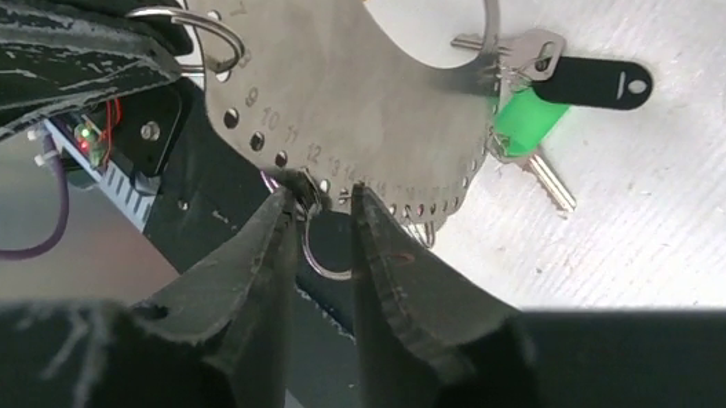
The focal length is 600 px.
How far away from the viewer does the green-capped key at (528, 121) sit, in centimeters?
About 26.9 centimeters
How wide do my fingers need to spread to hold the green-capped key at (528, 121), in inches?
About 1.1 inches
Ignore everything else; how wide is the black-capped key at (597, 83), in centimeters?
About 2.1 centimeters
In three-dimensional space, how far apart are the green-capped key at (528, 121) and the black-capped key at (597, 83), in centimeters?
About 3.3 centimeters
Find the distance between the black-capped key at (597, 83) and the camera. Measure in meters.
About 0.254 meters
